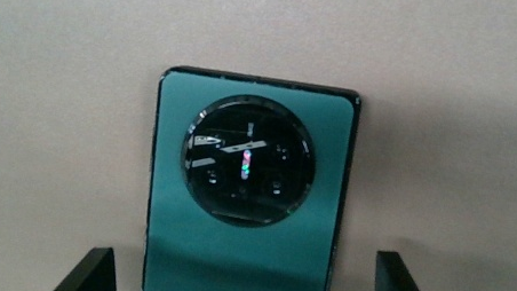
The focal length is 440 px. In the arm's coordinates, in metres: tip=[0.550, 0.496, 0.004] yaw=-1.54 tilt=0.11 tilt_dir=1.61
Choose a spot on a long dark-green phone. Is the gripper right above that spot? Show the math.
Long dark-green phone: pixel (241, 223)
Going straight down, the gripper lands at: (250, 257)
Error right in the picture ≈ -0.003 m
Error up in the picture ≈ 0.016 m
Picture right, in the arm's axes = (cos(yaw), sin(yaw)) = (cos(-1.54), sin(-1.54)) = (0.031, -1.000)
Picture up, in the arm's axes = (-sin(yaw), cos(yaw)) = (1.000, 0.031)
Move = error right · picture right + error up · picture up = -0.003 · (0.031, -1.000) + 0.016 · (1.000, 0.031) = (0.016, 0.003) m
Target = tip + move = (0.550, 0.496) + (0.016, 0.003) = (0.566, 0.499) m
Distance to move = √(0.016² + 0.003²) = 0.016 m
Lined up (within 0.02 m)? 0.016 < 0.02, so yes
